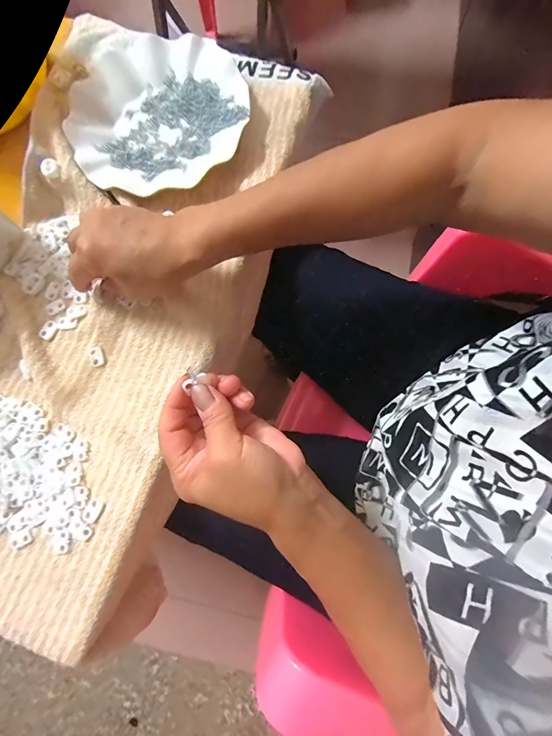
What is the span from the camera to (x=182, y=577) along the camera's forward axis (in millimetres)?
767

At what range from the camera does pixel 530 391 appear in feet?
0.594

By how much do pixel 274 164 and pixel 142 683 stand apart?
3.213 feet

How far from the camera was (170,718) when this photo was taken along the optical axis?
0.702 metres

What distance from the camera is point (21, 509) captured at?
0.298m

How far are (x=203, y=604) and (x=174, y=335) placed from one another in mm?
718

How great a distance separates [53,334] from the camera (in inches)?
12.93

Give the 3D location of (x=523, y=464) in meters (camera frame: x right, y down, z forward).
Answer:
(0.133, 0.052, 0.183)

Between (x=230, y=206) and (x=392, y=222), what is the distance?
4.81 inches

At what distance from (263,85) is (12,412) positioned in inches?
16.58

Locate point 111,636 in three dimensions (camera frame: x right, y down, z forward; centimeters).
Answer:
(-15.0, 24.5, 31.1)

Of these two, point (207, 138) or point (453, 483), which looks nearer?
point (453, 483)

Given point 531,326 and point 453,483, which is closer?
point 453,483

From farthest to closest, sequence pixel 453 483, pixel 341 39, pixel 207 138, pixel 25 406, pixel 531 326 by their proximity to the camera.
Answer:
pixel 341 39, pixel 207 138, pixel 25 406, pixel 531 326, pixel 453 483

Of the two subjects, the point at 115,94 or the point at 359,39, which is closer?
the point at 115,94

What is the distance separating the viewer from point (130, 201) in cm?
33.6

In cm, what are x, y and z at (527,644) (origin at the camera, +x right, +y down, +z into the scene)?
(11.2, 12.3, 15.2)

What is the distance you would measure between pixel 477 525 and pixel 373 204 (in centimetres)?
21.4

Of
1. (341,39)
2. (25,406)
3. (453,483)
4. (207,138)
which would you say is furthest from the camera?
(341,39)

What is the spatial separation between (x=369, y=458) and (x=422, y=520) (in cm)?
11.1

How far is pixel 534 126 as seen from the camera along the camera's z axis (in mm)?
198

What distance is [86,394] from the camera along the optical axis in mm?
315

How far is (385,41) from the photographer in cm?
103.4
